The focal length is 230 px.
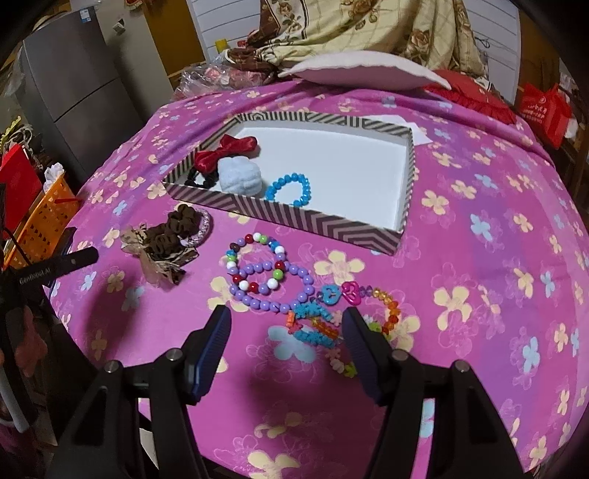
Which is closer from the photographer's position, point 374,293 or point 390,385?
point 390,385

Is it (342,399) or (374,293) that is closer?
(342,399)

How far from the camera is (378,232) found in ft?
0.601

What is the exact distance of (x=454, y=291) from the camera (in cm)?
16.8

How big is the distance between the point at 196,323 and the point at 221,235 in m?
0.106

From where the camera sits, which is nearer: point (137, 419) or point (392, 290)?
point (137, 419)

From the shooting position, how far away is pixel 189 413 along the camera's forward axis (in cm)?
15.0

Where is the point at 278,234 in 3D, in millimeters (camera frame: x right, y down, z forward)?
(-7, -19, 243)

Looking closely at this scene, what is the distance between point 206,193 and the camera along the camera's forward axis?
0.847ft

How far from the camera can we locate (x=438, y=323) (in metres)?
0.157

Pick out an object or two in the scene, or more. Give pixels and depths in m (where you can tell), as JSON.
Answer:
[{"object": "brown scrunchie", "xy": [175, 230], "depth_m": 0.248}, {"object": "purple bead bracelet", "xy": [284, 307]}, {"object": "white pillow", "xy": [361, 72], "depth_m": 0.386}, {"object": "grey fridge", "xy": [74, 92]}, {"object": "blue bead bracelet", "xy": [289, 190]}, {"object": "striped box", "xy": [317, 221], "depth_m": 0.212}]

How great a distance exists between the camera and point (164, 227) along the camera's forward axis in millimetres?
253

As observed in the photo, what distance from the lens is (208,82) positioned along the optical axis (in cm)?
72.9

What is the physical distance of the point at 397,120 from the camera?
14.04 inches

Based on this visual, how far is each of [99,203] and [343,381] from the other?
0.567 meters

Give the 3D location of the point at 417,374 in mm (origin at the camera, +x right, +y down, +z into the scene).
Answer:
(47, 43, 60)

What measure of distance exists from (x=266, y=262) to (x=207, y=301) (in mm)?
71

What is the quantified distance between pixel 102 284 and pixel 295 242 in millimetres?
290
